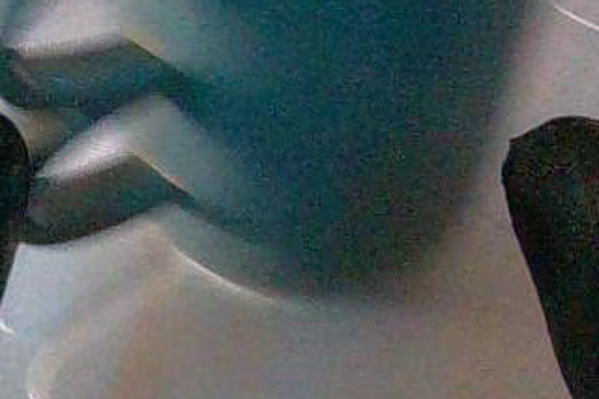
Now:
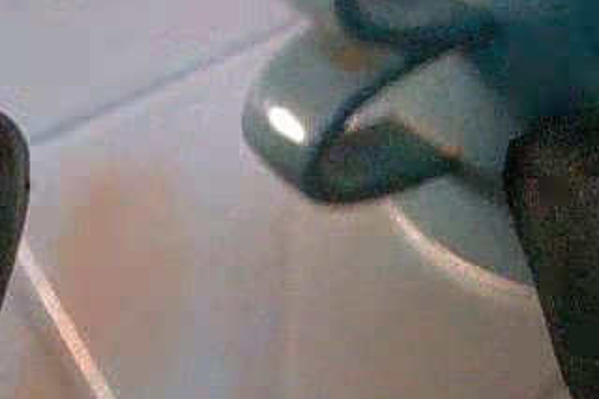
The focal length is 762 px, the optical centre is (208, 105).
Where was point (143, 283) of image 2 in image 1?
hidden
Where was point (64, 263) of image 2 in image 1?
out of view
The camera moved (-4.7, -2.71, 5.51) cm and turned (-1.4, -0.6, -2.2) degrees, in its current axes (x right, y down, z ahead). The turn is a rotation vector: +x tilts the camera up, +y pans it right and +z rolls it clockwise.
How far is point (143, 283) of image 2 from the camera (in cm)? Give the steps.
Same point in image 1: hidden, so can't triangulate
Depth by eye: about 13.3 cm
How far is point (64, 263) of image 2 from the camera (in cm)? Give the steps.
Same point in image 1: out of view, so can't triangulate
Depth by eye: about 13.6 cm
